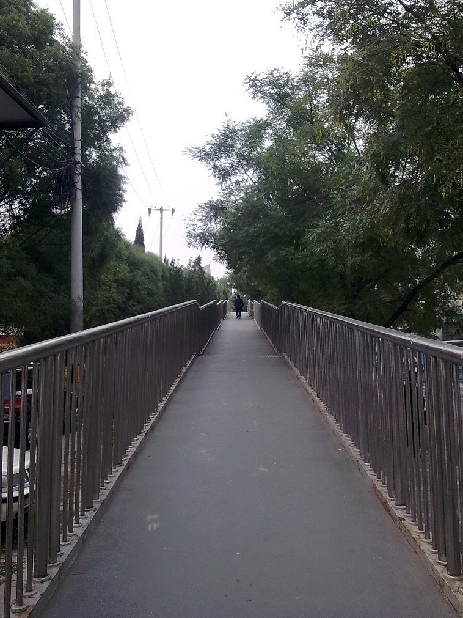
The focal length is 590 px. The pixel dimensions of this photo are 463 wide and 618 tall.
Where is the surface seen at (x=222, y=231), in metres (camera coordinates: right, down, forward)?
(-0.26, -2.16, 16.55)

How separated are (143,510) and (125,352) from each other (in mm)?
1309

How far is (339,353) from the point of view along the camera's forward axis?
5.67m

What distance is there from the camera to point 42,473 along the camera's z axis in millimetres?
2784

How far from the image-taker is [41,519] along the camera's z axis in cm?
279

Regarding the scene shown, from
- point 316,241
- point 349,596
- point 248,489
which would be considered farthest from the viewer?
point 316,241

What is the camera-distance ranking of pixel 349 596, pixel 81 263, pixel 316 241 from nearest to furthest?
pixel 349 596
pixel 316 241
pixel 81 263

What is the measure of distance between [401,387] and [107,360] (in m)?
1.93

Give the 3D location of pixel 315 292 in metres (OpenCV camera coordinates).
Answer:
(2.33, -0.46, 16.50)

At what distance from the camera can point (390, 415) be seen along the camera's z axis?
384 cm

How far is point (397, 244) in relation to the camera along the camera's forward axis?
10404mm

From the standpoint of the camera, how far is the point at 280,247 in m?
15.6

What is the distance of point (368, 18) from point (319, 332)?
4190 mm

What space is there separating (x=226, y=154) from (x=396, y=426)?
71.5ft

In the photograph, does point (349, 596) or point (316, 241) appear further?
point (316, 241)

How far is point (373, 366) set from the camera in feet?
14.0

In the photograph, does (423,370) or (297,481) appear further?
(297,481)

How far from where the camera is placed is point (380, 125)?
8.51 metres

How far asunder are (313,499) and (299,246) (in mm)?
11546

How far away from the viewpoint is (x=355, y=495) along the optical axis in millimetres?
4147

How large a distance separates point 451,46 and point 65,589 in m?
7.33

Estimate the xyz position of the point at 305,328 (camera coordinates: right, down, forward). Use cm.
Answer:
(106, 28, 851)

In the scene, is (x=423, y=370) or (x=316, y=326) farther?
(x=316, y=326)
